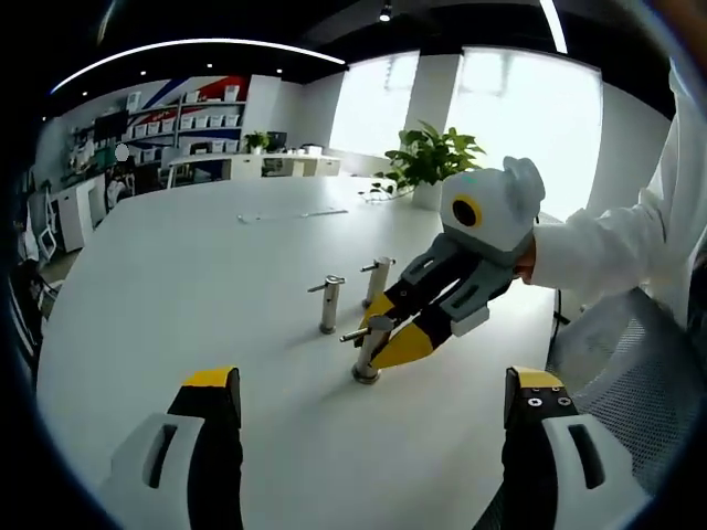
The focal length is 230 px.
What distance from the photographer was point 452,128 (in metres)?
0.772

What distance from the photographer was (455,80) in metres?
1.968

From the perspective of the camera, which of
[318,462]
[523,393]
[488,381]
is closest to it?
[523,393]

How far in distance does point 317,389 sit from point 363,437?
0.186 ft

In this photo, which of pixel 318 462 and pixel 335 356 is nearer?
pixel 318 462

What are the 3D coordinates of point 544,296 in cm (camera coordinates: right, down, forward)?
(39.4, 5.8, 41.8)

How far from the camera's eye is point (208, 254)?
317 mm

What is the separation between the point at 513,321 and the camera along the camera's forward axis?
1.025 feet

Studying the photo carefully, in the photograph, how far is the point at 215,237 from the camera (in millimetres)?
369

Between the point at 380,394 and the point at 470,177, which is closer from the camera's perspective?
the point at 470,177

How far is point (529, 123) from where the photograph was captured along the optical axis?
1653 millimetres

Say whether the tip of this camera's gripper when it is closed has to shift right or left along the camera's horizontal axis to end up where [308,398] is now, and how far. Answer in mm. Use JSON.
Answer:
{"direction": "left", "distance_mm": 52}

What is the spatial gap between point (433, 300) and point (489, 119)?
2.774 metres

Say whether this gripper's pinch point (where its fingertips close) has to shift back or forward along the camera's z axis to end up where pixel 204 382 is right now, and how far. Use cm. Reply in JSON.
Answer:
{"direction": "back", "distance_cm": 4.1}

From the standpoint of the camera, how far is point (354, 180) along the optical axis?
1238 millimetres

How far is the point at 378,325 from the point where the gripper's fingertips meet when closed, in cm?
5.4

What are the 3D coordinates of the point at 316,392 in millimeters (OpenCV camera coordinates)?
(-43, 101, 172)

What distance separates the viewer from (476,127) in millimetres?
2099

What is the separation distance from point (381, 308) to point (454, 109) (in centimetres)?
297.6

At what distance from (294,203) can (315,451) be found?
0.626 meters

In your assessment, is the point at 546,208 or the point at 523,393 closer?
the point at 523,393

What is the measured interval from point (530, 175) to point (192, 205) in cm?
73.1

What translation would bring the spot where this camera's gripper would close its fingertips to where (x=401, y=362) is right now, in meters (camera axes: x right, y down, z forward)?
(0.021, 0.011, 0.051)

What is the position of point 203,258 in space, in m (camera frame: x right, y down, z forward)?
(-0.260, -0.018, 0.304)

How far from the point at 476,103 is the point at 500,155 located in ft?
2.325

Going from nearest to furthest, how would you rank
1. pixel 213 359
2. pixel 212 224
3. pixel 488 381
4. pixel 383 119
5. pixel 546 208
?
pixel 213 359 → pixel 488 381 → pixel 212 224 → pixel 546 208 → pixel 383 119

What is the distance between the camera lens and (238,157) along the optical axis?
2.252m
